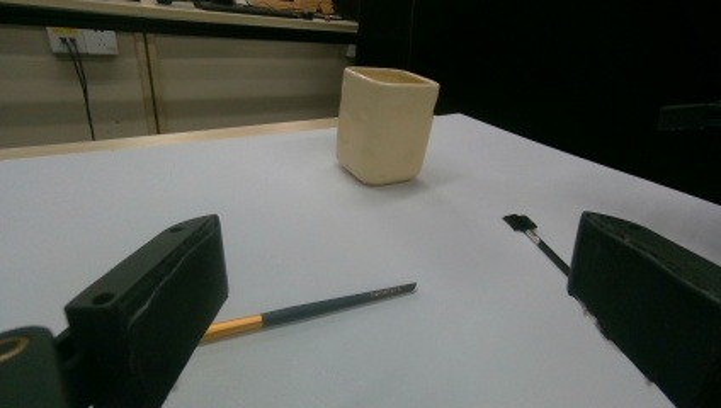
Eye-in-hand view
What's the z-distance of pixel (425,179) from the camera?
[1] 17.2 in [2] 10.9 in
[1] 17.2 in
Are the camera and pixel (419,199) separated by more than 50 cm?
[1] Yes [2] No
[2] No
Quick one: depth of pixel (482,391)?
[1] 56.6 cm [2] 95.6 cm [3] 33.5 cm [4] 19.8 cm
[4] 19.8 cm
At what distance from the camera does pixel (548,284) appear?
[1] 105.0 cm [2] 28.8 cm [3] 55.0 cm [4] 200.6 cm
[2] 28.8 cm
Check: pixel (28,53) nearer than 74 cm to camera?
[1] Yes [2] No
[2] No
